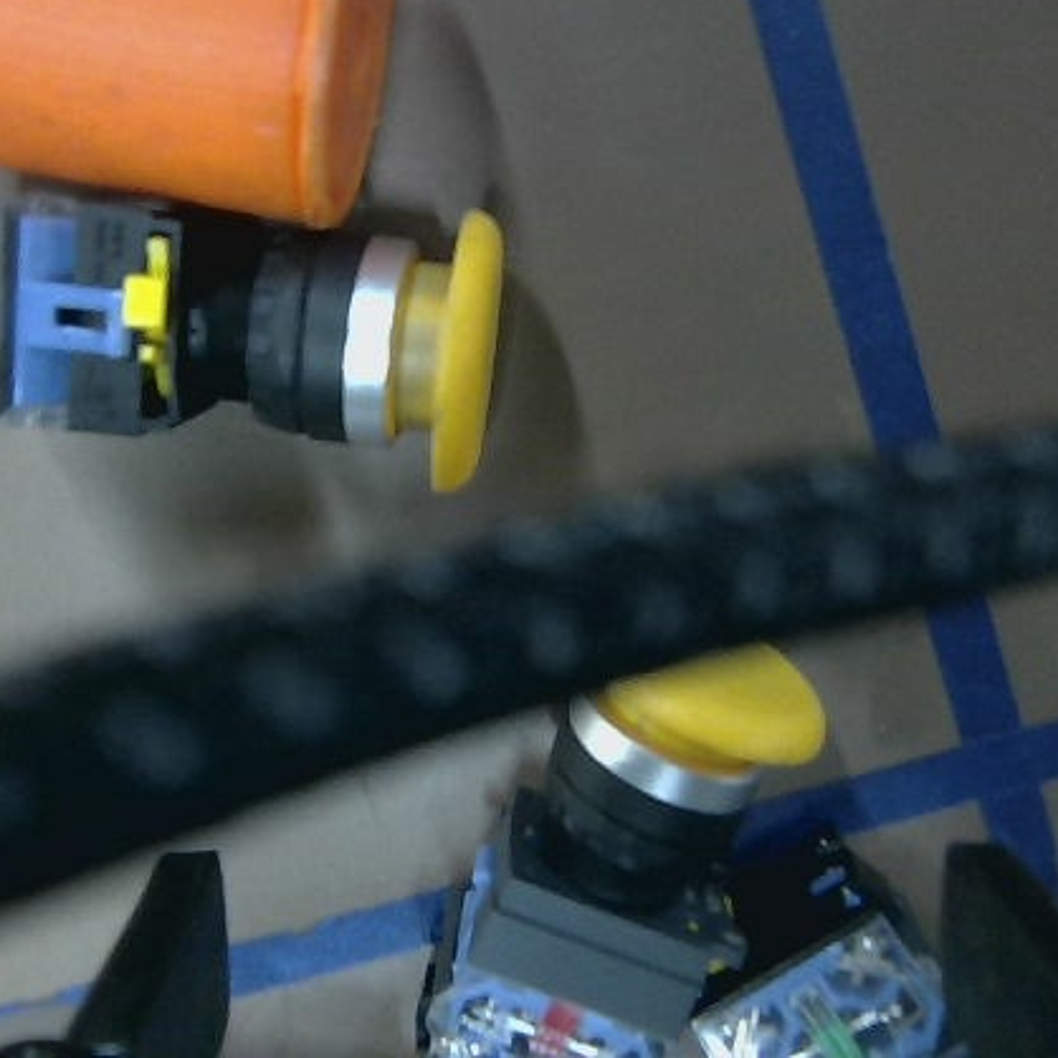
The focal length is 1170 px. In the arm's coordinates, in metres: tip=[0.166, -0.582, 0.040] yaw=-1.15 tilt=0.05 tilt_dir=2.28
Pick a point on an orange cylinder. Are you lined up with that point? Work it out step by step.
Orange cylinder: pixel (148, 18)
Spot straight below the gripper: (572, 839)
Gap right in the image ≈ -0.047 m
Gap up in the image ≈ 0.111 m
Image right, in the arm's axes = (cos(yaw), sin(yaw)) = (cos(-1.15), sin(-1.15)) = (0.408, -0.913)
Image up, in the arm's axes = (-sin(yaw), cos(yaw)) = (0.913, 0.408)
Move = gap right * image right + gap up * image up = -0.047 * (0.408, -0.913) + 0.111 * (0.913, 0.408) = (0.082, 0.088) m
New position = tip + move = (0.166, -0.582) + (0.082, 0.088) = (0.248, -0.494) m
Length of the move = sqrt(0.082^2 + 0.088^2) = 0.120 m
Lined up (within 0.02 m)? 0.120 >= 0.02, so no
